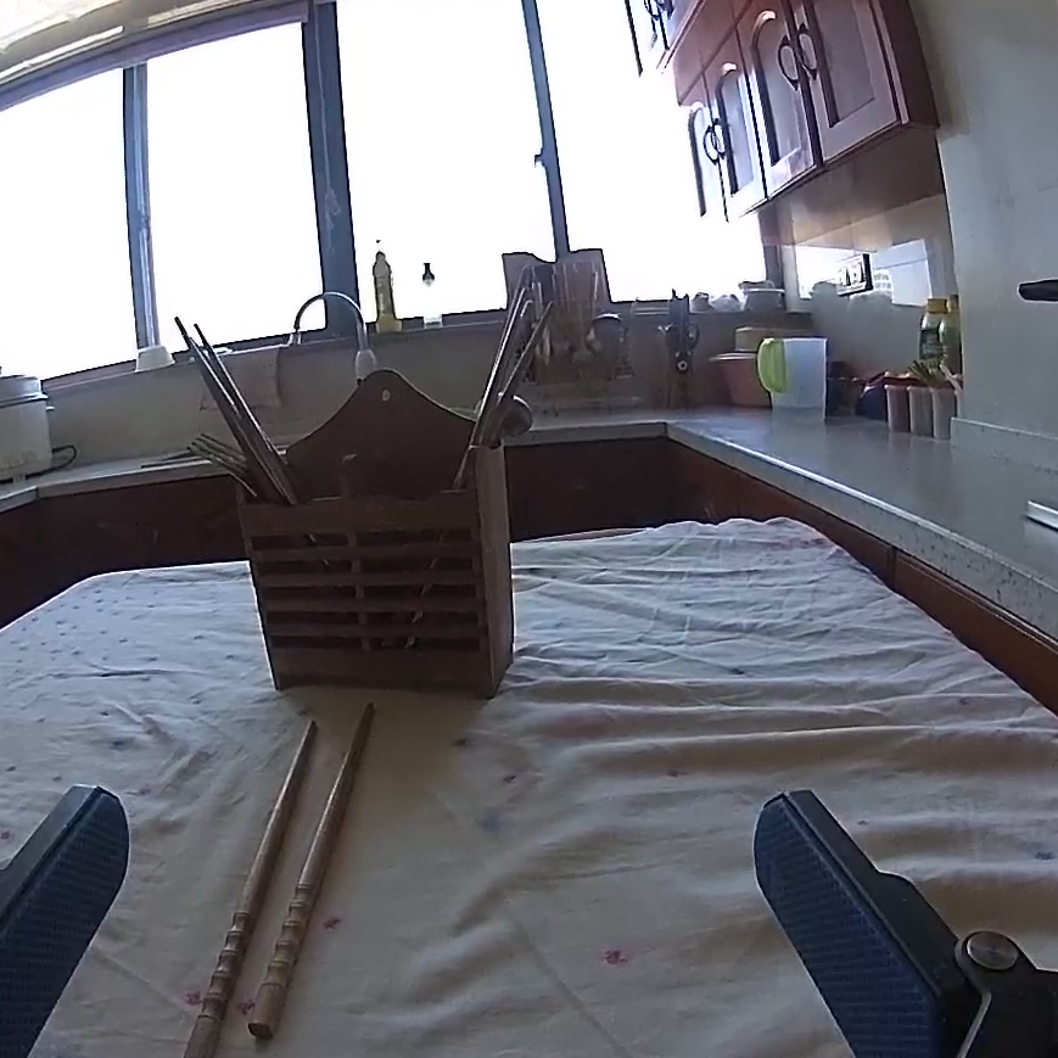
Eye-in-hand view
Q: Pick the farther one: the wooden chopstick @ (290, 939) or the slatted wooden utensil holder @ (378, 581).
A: the slatted wooden utensil holder
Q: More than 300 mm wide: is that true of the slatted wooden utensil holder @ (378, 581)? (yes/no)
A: no
